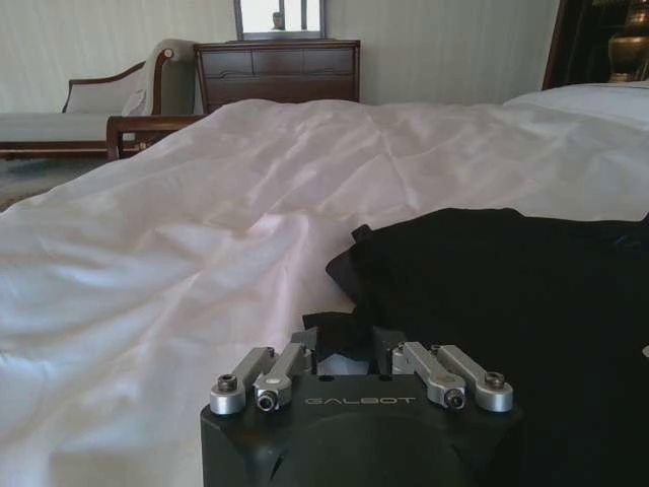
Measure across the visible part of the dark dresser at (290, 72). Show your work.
Real span ≈ 112.3 cm
Opposite edges: (198, 78), (358, 69)
Span in pixels = sqrt((358 - 198)^2 + (78 - 69)^2) = 160 px
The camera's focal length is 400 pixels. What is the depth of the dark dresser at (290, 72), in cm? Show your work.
Depth = focal length * real span / span in pixels = 400 * 112.3 / 160 = 280.8 cm
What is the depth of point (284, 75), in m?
2.784
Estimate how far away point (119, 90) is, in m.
3.098
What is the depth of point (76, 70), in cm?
317.2
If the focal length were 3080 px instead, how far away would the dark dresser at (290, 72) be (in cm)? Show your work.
Depth = focal length * real span / span in pixels = 3080 * 112.3 / 160 = 2161.8 cm
